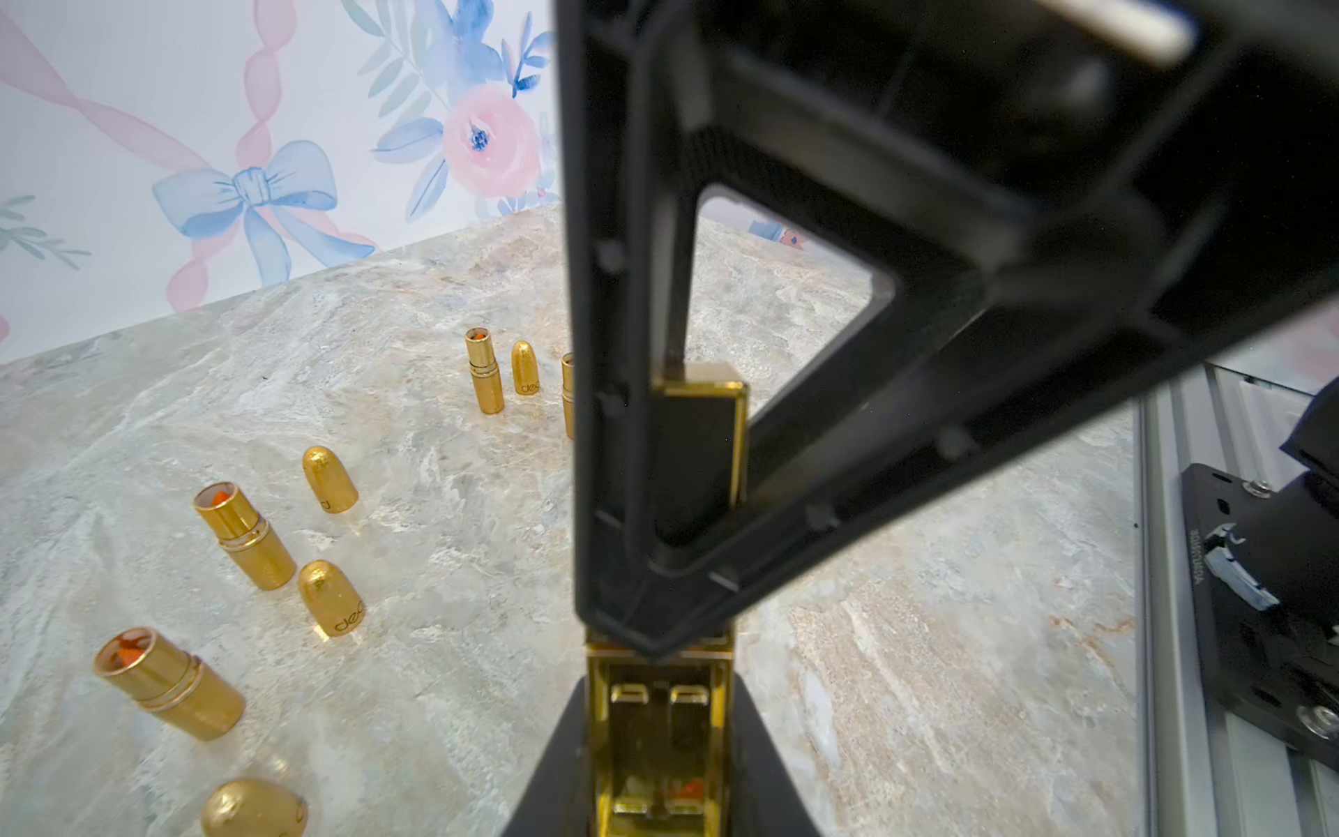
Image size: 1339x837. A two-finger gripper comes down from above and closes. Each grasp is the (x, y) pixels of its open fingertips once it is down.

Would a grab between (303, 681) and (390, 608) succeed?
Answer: No

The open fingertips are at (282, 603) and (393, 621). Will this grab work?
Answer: Yes

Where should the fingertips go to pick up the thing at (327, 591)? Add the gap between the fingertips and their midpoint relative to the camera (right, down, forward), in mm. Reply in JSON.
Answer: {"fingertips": [[294, 643], [380, 580]], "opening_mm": 40, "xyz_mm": [-157, 86, 230]}

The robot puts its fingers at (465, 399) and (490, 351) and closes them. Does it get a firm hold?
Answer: Yes

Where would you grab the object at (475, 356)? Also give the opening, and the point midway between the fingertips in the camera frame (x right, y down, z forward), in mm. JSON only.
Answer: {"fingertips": [[457, 379], [514, 369]], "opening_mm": 40, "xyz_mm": [-127, -34, 343]}

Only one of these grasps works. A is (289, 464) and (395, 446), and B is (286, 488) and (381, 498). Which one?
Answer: B

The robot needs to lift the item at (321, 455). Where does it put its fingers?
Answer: [[317, 517], [351, 469]]

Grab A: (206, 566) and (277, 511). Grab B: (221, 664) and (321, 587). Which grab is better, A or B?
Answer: A

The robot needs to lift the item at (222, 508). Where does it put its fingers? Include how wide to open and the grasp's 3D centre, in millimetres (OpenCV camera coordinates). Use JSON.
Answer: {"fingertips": [[201, 570], [294, 513]], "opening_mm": 40, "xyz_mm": [-203, 54, 231]}

